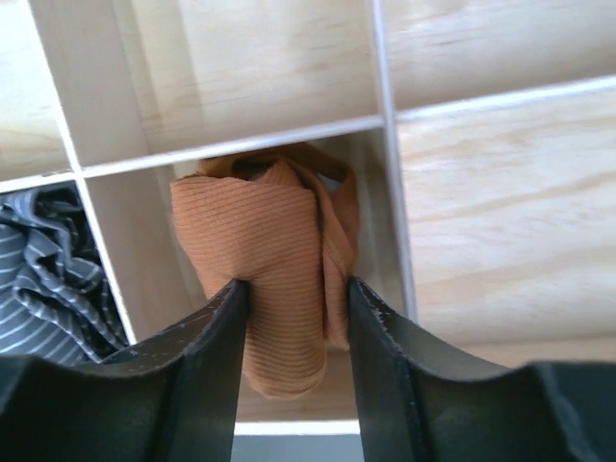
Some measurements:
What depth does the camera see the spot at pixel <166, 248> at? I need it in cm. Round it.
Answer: 18 cm.
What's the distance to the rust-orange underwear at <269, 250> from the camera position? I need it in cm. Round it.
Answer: 13 cm.
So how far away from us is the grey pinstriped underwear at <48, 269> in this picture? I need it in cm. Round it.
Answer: 15 cm.
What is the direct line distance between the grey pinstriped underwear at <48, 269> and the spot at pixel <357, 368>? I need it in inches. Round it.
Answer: 5 in.
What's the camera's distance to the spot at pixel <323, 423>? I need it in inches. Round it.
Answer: 6 in.
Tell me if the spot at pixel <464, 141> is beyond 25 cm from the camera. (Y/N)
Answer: N.
